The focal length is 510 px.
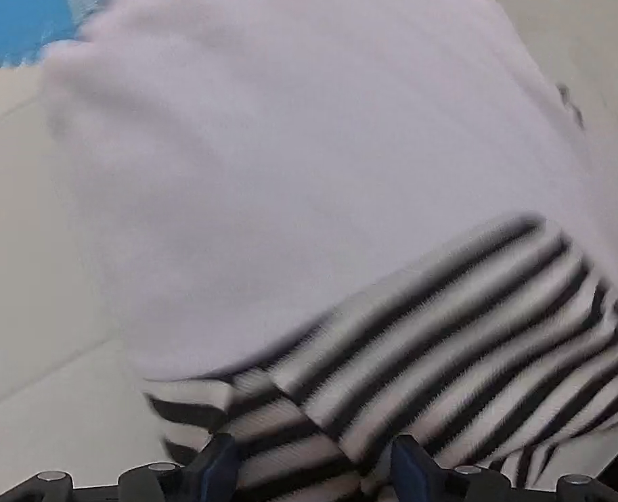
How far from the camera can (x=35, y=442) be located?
7.01 inches

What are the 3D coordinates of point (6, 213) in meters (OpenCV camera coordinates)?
(-0.151, -0.024, 0.221)

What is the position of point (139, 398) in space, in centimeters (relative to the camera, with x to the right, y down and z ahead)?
(-7.1, 6.0, 19.6)

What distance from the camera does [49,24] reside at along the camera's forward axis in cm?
28.7

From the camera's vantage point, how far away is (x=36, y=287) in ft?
0.691

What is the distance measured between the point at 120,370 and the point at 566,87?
0.371m

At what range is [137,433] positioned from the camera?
0.188 metres

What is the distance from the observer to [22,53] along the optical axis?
273 millimetres

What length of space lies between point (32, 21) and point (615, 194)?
426 millimetres

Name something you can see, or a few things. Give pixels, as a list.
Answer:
- small white garment (304, 130)

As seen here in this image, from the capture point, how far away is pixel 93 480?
17.4 cm

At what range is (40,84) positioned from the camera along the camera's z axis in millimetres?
255

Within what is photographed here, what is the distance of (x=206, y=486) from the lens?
0.097 metres
